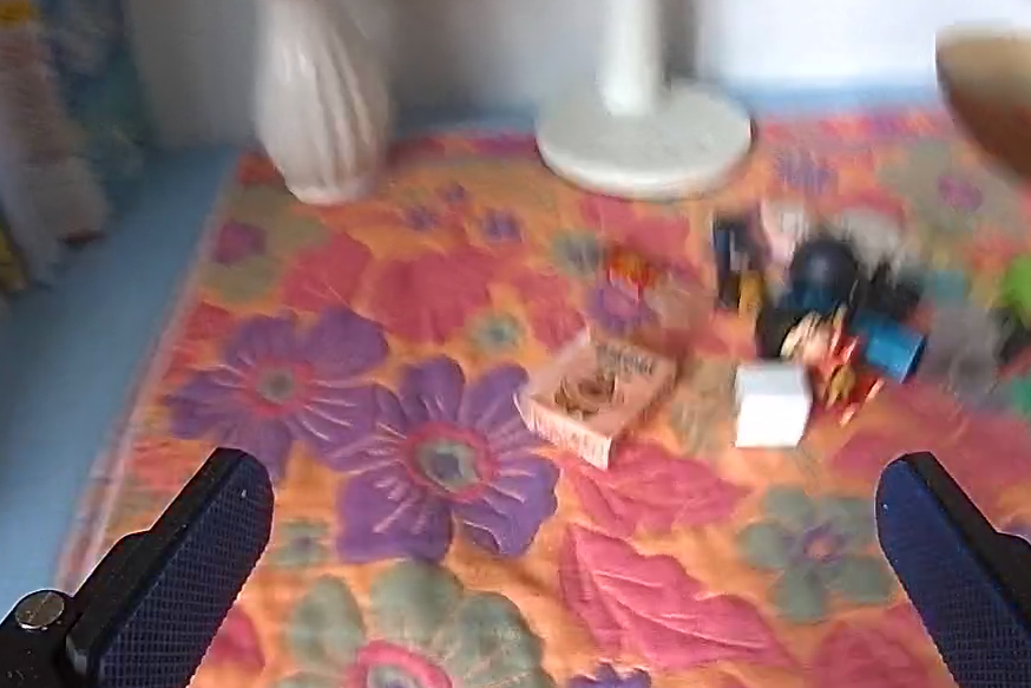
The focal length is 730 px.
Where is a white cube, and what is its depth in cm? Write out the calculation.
Location: (769, 393)
Endpoints: (773, 362), (773, 447)
Size in pixels = 447 − 362 = 85 px
Actual size ≈ 3.7 cm
Distance = focal length × actual size / size in pixels = 730 × 3.7 / 85 = 31.8 cm
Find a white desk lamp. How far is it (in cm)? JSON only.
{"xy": [638, 132], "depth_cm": 51.2}
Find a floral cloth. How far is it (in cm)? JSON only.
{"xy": [488, 643], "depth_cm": 22.4}
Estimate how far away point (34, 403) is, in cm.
32.6
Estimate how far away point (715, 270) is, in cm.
40.3
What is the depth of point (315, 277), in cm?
39.9
